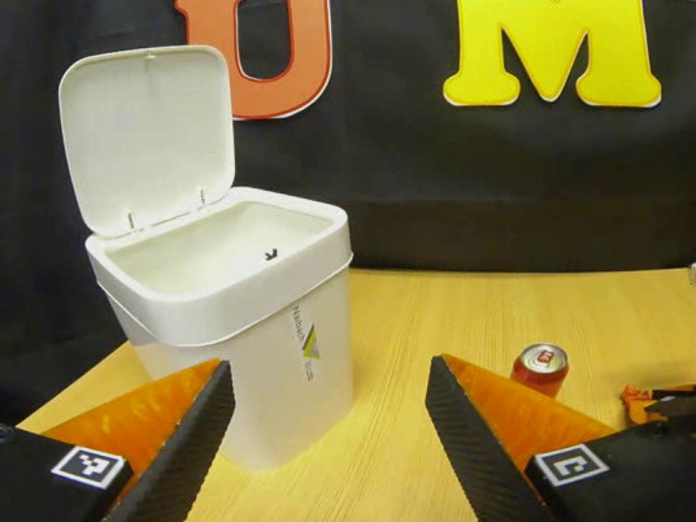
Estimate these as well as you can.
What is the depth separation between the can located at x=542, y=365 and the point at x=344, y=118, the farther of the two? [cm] 22.0 centimetres
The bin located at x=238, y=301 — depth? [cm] 27.2 centimetres
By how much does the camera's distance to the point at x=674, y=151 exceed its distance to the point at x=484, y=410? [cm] 36.7 centimetres
